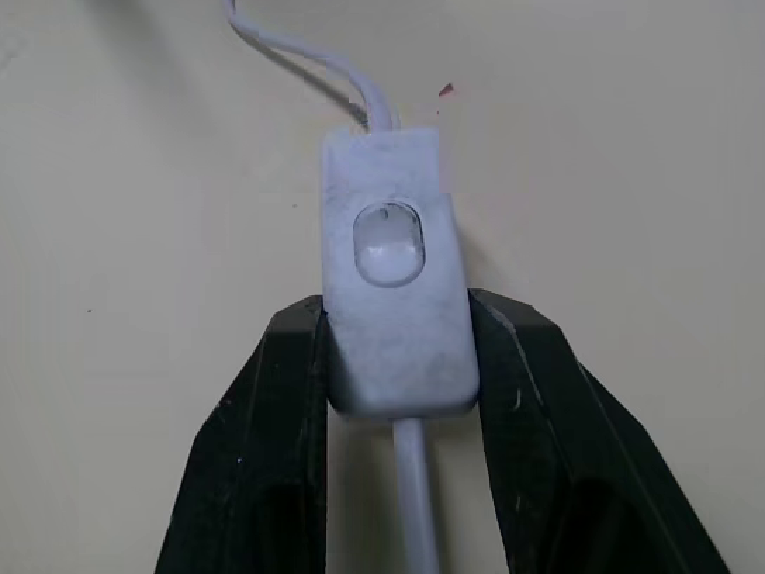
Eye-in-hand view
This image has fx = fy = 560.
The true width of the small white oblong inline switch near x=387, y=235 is 1.1 cm.
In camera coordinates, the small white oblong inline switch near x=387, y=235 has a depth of 9.5 cm.
